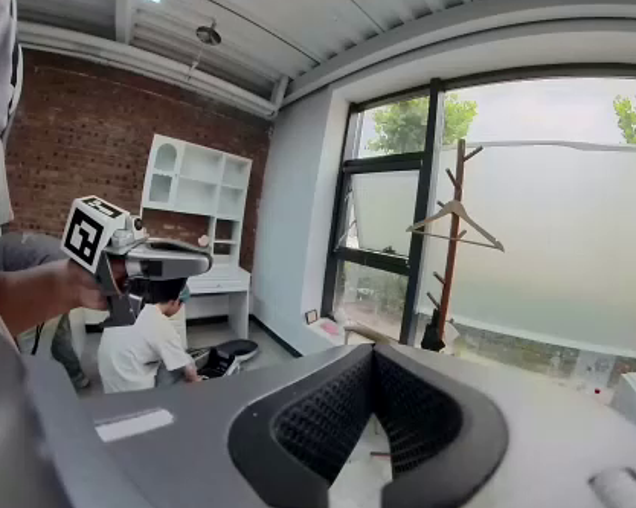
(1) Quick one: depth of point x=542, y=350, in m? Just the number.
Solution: 0.96
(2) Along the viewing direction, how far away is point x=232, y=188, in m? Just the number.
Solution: 2.43
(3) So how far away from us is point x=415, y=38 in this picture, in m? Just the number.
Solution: 1.10
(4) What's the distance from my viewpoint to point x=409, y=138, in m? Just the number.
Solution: 1.67
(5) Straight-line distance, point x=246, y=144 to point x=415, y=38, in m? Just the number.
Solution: 2.16
